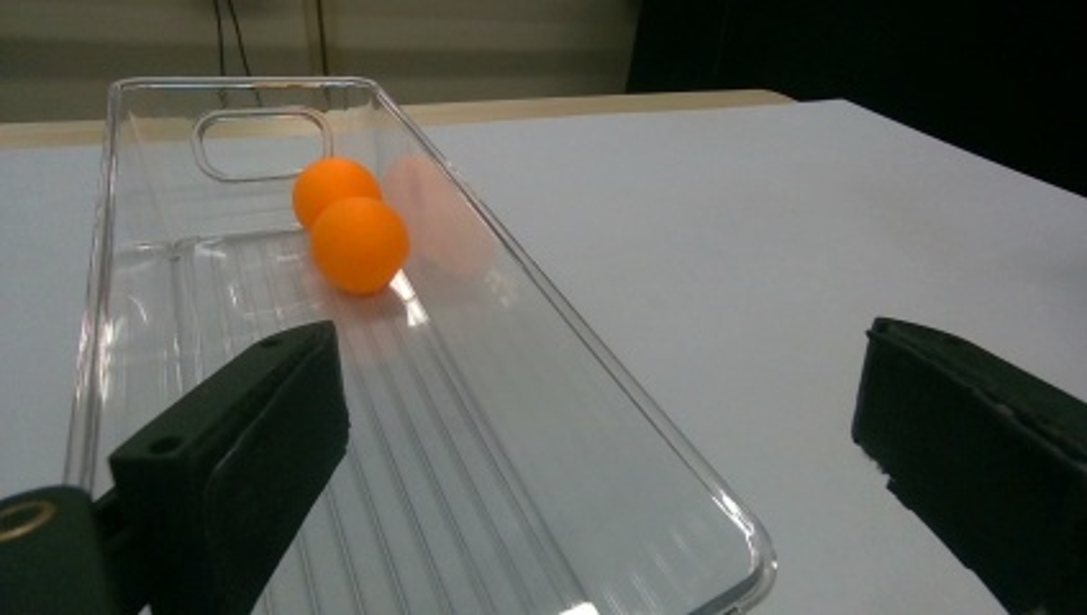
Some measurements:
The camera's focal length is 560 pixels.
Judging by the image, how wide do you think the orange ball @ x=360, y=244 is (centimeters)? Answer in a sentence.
From the image, the width of the orange ball @ x=360, y=244 is estimated at 3.7cm.
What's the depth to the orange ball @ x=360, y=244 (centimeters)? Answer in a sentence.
Along the camera's viewing axis, the orange ball @ x=360, y=244 is 22.2cm out.
